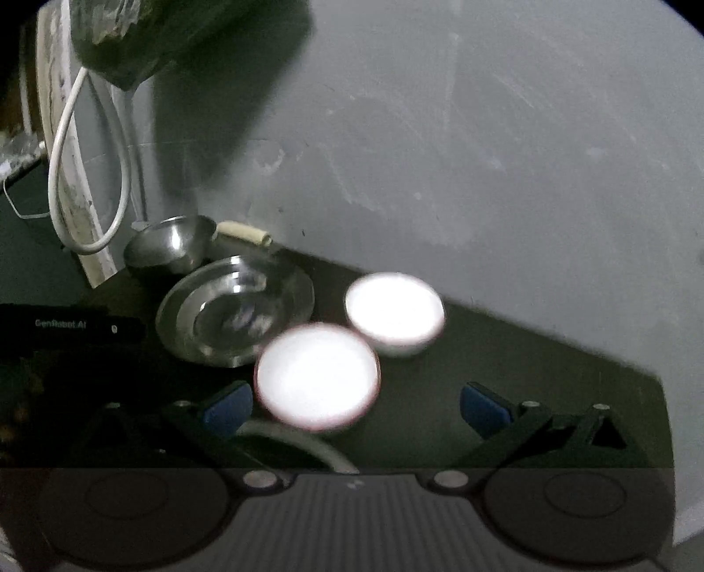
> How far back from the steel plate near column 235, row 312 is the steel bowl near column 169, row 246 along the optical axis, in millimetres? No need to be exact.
51 mm more distance.
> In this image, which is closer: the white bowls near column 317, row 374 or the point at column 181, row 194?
The white bowls near column 317, row 374 sits closer.
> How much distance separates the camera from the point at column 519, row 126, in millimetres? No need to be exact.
The camera is 222 mm from the point at column 519, row 126.
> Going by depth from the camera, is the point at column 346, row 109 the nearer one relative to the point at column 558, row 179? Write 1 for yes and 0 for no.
0
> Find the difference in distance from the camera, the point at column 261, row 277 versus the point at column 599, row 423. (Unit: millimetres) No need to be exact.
Estimated 271 mm.
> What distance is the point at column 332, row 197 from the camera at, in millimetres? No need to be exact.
Approximately 354 mm.
